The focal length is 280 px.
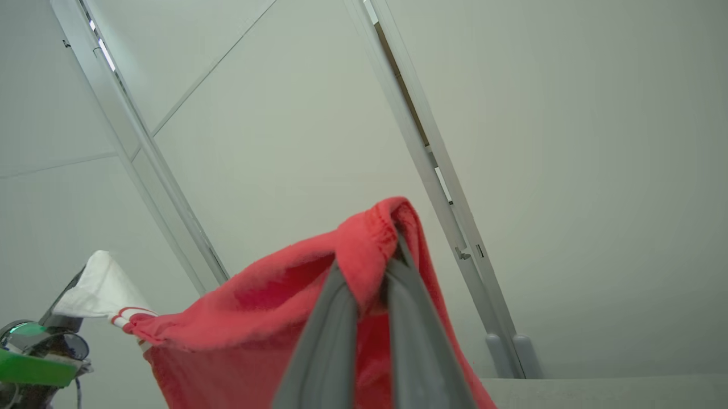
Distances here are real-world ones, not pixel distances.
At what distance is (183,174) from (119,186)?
22.3cm

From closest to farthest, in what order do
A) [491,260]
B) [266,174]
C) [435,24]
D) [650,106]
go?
[650,106] → [435,24] → [491,260] → [266,174]

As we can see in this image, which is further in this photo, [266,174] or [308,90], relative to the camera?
[266,174]

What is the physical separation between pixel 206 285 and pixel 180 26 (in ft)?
3.193

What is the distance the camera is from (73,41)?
0.999 m

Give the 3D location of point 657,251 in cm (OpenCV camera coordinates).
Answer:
(54.6, 9.0, 50.4)

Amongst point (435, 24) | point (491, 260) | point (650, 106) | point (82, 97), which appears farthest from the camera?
point (82, 97)

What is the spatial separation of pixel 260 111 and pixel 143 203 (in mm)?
678

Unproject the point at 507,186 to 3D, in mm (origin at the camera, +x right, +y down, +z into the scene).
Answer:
(303, -38, 595)

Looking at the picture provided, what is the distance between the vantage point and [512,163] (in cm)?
57.8

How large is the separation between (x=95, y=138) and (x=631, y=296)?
65.43 inches

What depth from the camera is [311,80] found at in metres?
0.739

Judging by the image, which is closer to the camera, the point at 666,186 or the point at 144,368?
the point at 666,186

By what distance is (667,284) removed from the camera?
20.02 inches

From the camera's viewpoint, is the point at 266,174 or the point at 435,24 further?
the point at 266,174

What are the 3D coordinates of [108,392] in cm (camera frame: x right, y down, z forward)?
(-80.6, 59.5, 83.9)

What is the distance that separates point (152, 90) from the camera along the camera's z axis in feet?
3.391

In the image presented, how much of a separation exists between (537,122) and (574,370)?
1.867 feet

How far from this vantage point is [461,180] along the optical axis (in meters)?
0.634

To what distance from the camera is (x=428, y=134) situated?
0.641 metres

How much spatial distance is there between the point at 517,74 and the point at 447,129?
0.538 feet

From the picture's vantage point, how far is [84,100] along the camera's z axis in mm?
1010

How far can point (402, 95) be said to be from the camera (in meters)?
0.649
